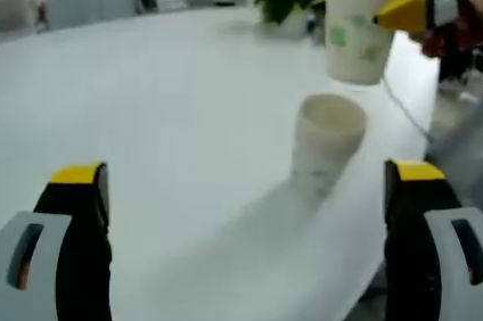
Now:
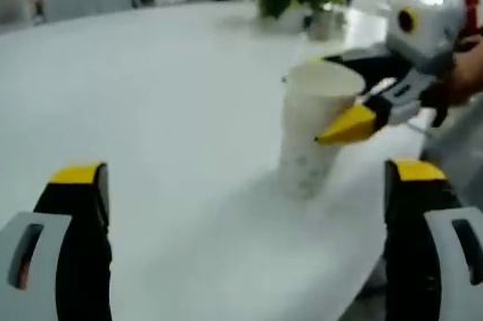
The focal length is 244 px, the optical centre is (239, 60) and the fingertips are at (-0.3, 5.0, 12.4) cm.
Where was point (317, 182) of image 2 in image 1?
[326, 191]
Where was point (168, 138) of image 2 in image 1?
[174, 145]
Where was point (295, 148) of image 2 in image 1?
[308, 160]
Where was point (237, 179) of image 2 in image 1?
[247, 188]
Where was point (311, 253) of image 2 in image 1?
[317, 259]
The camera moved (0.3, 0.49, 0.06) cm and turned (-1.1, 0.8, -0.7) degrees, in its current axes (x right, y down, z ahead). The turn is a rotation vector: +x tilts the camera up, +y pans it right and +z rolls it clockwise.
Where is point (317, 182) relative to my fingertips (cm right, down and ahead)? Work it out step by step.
Match in image 1: (326, 191)
Lens distortion: too large to triangulate
Depth by eye ≈ 21.9 cm
Right of the camera ≈ 8.0 cm
Down from the camera ≈ 12.5 cm
From the fingertips = (right, down, depth) − fingertips = (8.0, 12.5, 21.9) − (-0.3, 5.0, 12.4) = (8.3, 7.5, 9.5) cm
Would closing now pinch that exact spot? no
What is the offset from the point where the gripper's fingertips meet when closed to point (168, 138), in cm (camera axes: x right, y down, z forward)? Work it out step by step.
Match in image 1: (174, 145)
Lens distortion: small
With the camera's turn undone = (174, 145) rotated by (1.1, -0.8, 0.7) degrees = (170, 139)
Parallax in x = 170 − 168 = 2 px, too small to triangulate
Depth by eye ≈ 31.2 cm
Right of the camera ≈ -9.8 cm
Down from the camera ≈ 10.6 cm
From the fingertips = (right, down, depth) − fingertips = (-9.8, 10.6, 31.2) − (-0.3, 5.0, 12.4) = (-9.5, 5.6, 18.8) cm
Would closing now pinch that exact spot? no
